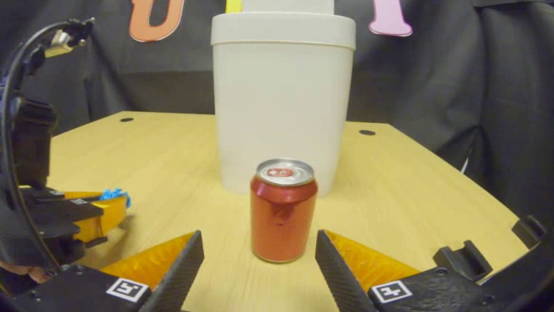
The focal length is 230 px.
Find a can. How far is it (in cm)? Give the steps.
Position in the image: (282, 209)
Opposite edges: (250, 211), (314, 211)
Span in the image = 314 - 250 = 64 px
Physical span ≈ 5.9 cm
Distance = focal length * physical span / span in the image = 230 * 5.9 / 64 = 21.2 cm
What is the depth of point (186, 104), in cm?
89.5
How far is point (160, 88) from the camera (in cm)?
89.0
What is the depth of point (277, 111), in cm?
31.1
